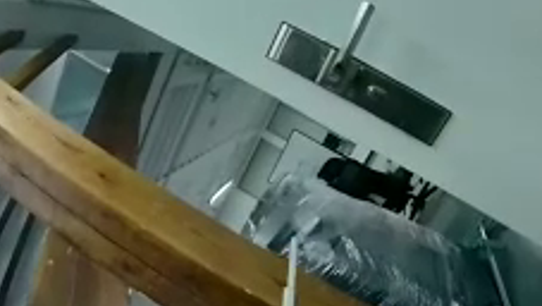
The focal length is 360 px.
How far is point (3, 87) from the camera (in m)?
0.803
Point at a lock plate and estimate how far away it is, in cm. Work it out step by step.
Location: (359, 84)
Endpoints: (277, 33), (446, 124)
Size in pixels = √((446 - 277)² + (124 - 33)²) = 192 px
Physical size ≈ 34.3 cm
Distance from the camera = focal length × physical size / size in pixels = 360 × 34.3 / 192 = 64.3 cm
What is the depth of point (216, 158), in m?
4.819
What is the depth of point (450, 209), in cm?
240.1
